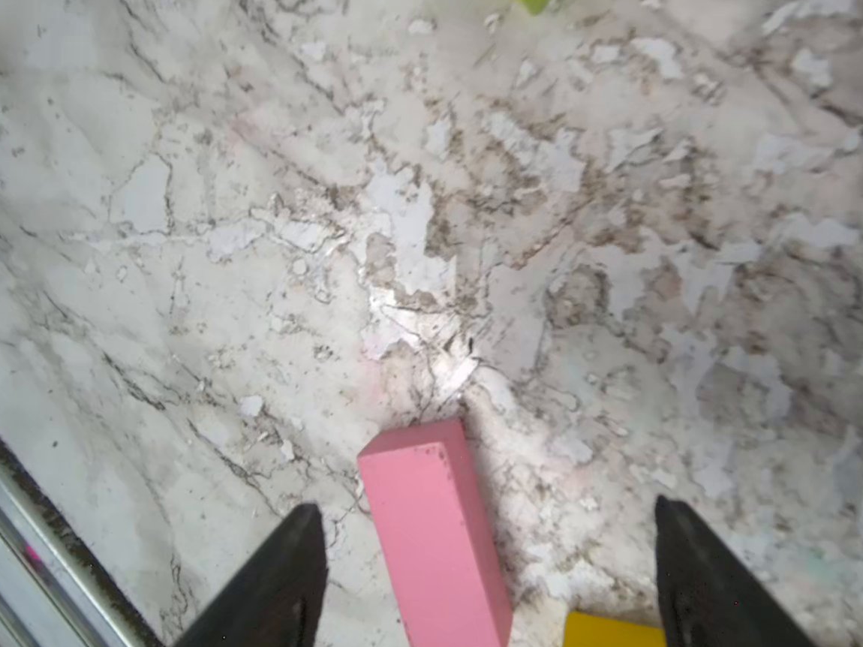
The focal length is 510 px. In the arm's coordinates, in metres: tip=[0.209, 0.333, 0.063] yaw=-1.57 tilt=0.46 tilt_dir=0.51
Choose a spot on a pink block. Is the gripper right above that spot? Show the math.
Pink block: at (433, 543)
Spot straight below the gripper: (523, 422)
Gap right in the picture ≈ -0.023 m
Gap up in the picture ≈ -0.030 m
Picture right, in the arm's axes = (cos(yaw), sin(yaw)) = (cos(-1.57), sin(-1.57)) = (0.001, -1.000)
Picture up, in the arm's axes = (-sin(yaw), cos(yaw)) = (1.000, 0.001)
Move = gap right × picture right + gap up × picture up = -0.023 × (0.001, -1.000) + (-0.030) × (1.000, 0.001) = (-0.030, 0.023) m
New position = tip + move = (0.209, 0.333) + (-0.030, 0.023) = (0.179, 0.356) m
Distance to move = √((-0.030)² + 0.023²) = 0.038 m
Lined up (within 0.02 m)? 0.038 ≥ 0.02, so no
